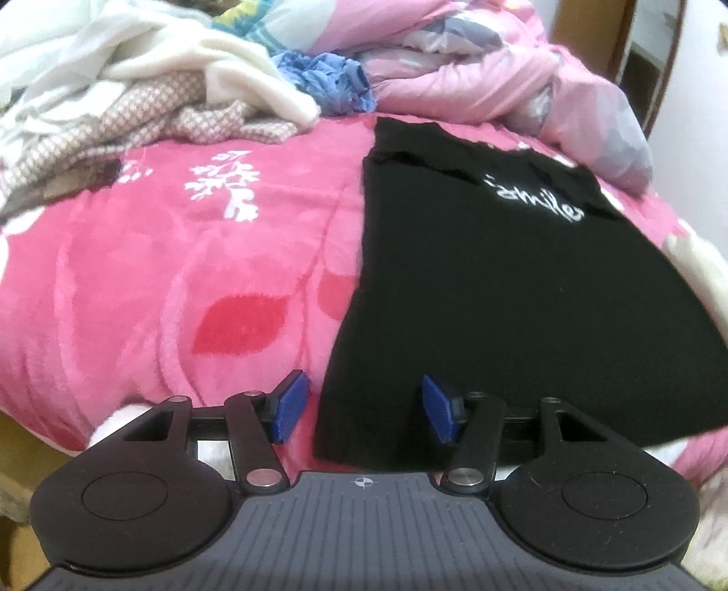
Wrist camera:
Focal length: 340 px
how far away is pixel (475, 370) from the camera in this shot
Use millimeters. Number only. 177
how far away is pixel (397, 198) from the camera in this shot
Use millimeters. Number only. 301
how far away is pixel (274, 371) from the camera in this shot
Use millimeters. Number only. 160
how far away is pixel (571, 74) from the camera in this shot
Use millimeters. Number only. 562
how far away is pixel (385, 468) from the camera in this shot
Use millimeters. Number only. 138
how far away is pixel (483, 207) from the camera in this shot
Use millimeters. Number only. 333
